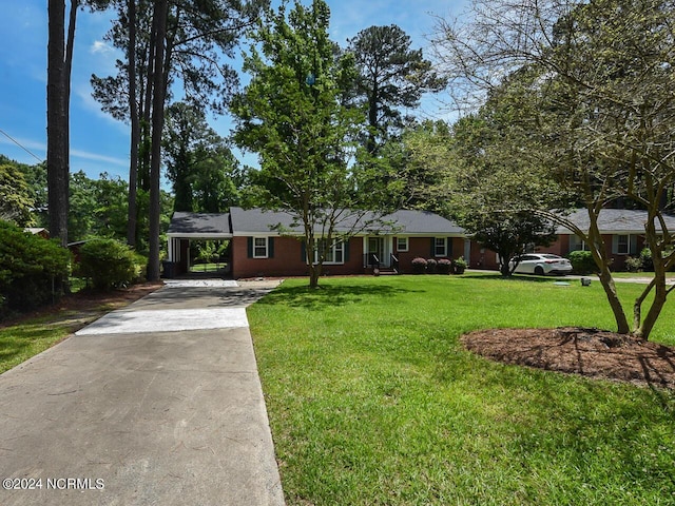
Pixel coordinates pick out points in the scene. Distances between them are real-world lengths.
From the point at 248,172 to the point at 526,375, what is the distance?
12.8 metres

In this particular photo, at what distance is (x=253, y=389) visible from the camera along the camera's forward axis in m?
3.92

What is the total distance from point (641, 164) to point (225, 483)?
5136mm

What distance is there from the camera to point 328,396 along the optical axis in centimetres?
361

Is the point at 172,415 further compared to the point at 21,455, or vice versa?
the point at 172,415

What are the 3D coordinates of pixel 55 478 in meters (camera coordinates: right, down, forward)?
(-1.88, 1.50, 2.40)

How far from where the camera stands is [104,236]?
22.0 m

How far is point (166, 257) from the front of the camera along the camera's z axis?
23719 mm

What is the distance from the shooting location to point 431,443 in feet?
8.99

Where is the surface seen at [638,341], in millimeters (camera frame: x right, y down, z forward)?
(4121, 1205, 4922)

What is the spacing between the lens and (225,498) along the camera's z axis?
2.21 meters

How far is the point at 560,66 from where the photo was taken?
3791mm

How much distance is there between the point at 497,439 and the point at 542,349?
2615mm

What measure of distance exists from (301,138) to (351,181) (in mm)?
2379

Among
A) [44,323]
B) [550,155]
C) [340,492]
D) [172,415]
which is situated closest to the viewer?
[340,492]

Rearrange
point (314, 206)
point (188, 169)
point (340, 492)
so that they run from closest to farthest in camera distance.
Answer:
point (340, 492)
point (314, 206)
point (188, 169)

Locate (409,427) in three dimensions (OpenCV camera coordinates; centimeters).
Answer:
(60, 144, 297)

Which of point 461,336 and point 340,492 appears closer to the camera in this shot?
point 340,492

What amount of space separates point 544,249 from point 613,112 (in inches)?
956

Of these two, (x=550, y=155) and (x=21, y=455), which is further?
(x=550, y=155)

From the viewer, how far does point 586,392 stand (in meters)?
3.55

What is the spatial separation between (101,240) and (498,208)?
1155 cm

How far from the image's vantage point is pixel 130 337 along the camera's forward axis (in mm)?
6203
